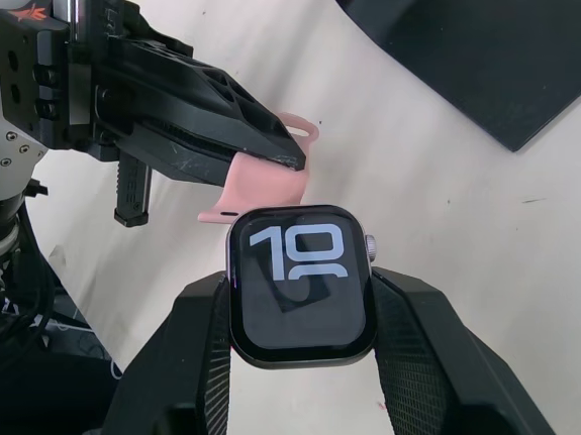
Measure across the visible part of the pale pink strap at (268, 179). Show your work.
Actual size ~ 2.1 cm
Edges: (234, 159), (300, 199)
Size in pixels = sqrt((300 - 234)**2 + (199 - 159)**2) = 77 px
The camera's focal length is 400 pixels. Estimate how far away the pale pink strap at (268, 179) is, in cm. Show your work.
Distance = focal length * actual size / size in pixels = 400 * 2.1 / 77 = 10.9 cm
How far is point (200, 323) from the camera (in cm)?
7.3
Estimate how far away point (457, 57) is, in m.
0.18
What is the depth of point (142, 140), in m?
0.12
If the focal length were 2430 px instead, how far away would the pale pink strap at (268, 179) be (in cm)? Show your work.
Distance = focal length * actual size / size in pixels = 2430 * 2.1 / 77 = 66.3 cm
